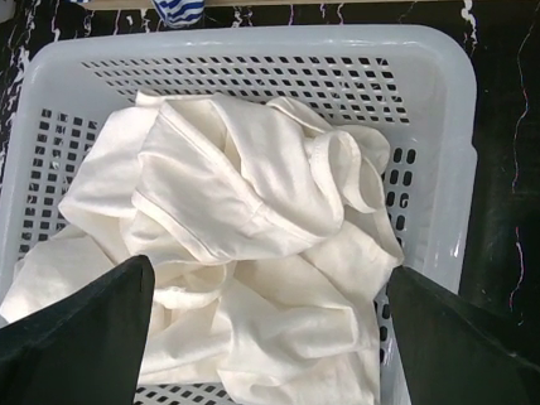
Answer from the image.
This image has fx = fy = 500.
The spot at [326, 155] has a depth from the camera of 30.8 cm.
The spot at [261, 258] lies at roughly 32.7 cm from the camera.
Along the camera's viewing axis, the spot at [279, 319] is 31.7 cm out.
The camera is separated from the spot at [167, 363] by 29.8 cm.
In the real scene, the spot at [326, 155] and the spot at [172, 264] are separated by 12.1 cm, point to point.
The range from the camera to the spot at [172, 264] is 32.0 cm.
